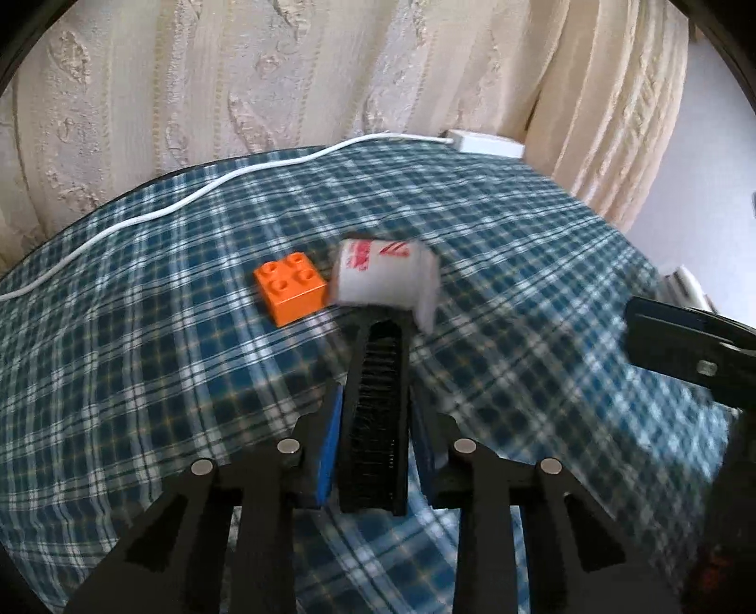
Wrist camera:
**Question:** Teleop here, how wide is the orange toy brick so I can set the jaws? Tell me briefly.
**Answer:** 0.032 m, roughly.

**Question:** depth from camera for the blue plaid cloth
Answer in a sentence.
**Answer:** That's 0.123 m.

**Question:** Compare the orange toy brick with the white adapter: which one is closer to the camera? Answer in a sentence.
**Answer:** It looks like the orange toy brick is nearer.

